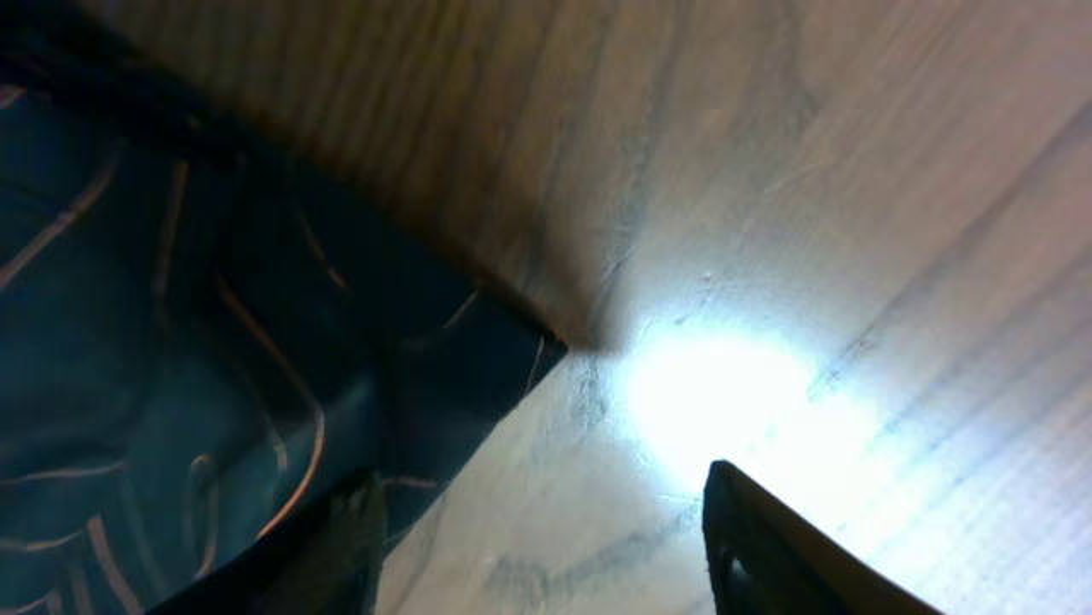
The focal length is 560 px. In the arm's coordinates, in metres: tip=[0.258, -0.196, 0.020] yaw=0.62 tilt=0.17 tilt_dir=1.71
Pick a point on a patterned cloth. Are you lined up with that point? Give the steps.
Patterned cloth: at (251, 351)
Where the gripper would land: (529, 422)
Error right in the picture ~ -0.057 m
Error up in the picture ~ 0.020 m
Picture right, in the arm's axes = (cos(yaw), sin(yaw)) = (cos(0.62), sin(0.62)) = (0.814, 0.581)
Picture up, in the arm's axes = (-sin(yaw), cos(yaw)) = (-0.581, 0.814)
Move = error right * picture right + error up * picture up = -0.057 * (0.814, 0.581) + 0.020 * (-0.581, 0.814) = (-0.058, -0.017) m
Goal = tip + move = (0.258, -0.196) + (-0.058, -0.017) = (0.200, -0.213) m
Distance to move = sqrt((-0.058)**2 + (-0.017)**2) = 0.060 m
Lined up (within 0.02 m)? 0.060 >= 0.02, so no
